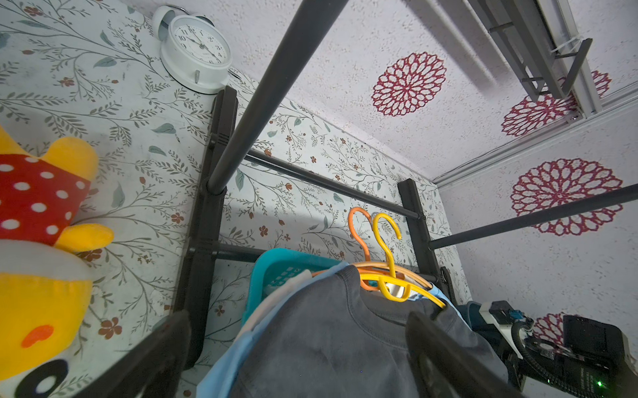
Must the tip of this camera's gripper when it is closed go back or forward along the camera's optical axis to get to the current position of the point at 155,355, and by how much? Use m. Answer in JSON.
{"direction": "back", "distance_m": 0.023}

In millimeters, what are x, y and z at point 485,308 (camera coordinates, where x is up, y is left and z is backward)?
(-217, -379, -461)

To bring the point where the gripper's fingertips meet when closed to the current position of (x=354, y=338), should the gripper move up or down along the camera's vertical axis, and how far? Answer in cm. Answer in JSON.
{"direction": "down", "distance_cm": 8.2}

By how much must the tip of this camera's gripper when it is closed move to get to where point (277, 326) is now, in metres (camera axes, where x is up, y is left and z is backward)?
(-0.049, 0.021, -0.087)

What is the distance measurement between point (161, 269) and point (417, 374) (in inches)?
10.95

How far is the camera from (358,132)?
643mm

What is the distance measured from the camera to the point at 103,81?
1.012 ft

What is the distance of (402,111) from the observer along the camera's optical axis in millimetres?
614

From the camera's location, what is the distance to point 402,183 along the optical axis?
659 millimetres

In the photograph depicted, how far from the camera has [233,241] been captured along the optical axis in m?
0.32

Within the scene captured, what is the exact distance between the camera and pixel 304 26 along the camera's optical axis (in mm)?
133

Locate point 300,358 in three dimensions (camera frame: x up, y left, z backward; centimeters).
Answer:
(-12.2, 0.2, -18.0)

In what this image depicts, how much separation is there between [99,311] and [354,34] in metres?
0.56

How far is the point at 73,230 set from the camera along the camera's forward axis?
20.8 centimetres

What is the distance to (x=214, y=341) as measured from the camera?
0.875ft

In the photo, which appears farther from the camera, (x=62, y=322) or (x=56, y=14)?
(x=56, y=14)

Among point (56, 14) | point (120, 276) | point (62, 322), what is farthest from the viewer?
point (56, 14)

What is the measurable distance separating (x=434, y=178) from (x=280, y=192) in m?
0.73

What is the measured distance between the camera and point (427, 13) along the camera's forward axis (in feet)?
1.37

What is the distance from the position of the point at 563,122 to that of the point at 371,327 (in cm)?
84.2

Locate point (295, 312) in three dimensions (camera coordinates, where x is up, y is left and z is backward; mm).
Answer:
(-93, 7, -193)

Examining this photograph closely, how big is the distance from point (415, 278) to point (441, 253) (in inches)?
16.65

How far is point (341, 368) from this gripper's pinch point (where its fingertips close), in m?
0.14

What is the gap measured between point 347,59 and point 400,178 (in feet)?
1.18

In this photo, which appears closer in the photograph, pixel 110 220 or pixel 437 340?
pixel 437 340

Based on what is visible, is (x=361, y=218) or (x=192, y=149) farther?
(x=361, y=218)

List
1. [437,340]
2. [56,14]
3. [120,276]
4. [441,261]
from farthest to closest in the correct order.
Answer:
[441,261] > [56,14] > [120,276] > [437,340]
